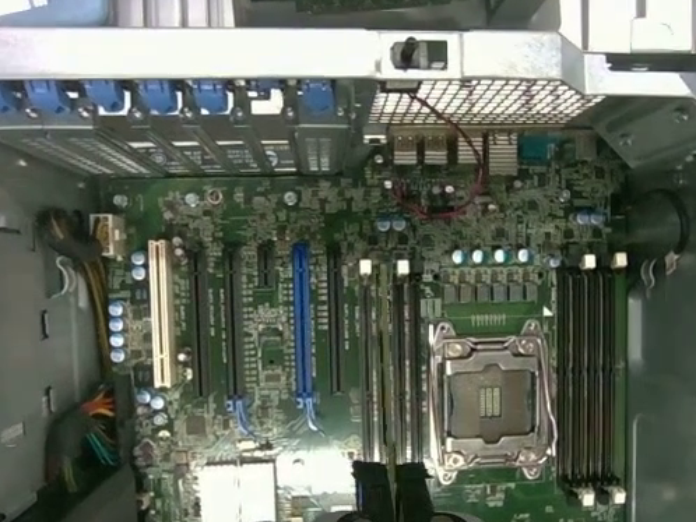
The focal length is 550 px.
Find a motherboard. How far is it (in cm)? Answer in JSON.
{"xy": [392, 314], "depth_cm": 34.1}
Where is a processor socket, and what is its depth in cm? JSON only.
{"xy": [491, 392], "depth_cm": 34.7}
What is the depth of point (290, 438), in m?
0.341
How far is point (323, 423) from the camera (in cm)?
34.2
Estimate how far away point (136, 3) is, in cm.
34.0
